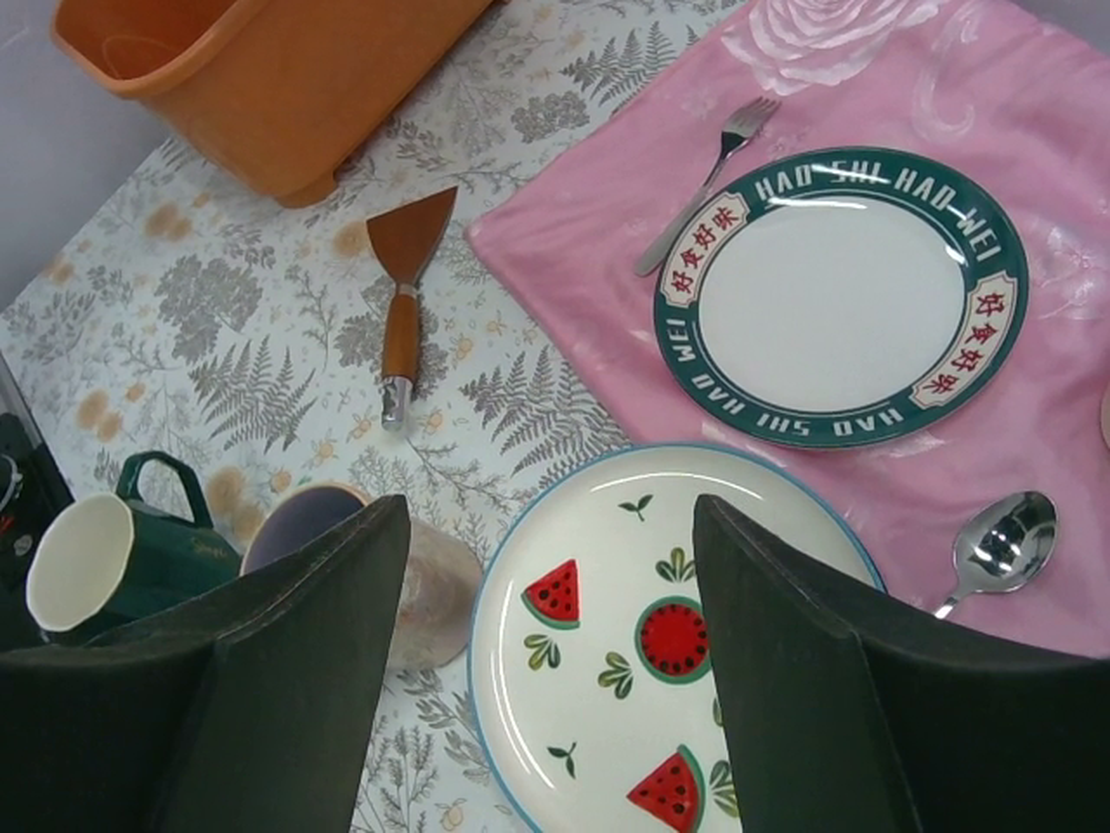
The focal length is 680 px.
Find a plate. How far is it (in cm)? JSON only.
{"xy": [842, 295], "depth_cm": 40.0}
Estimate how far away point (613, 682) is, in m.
0.336
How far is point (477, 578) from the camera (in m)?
0.411
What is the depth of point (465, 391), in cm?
48.6
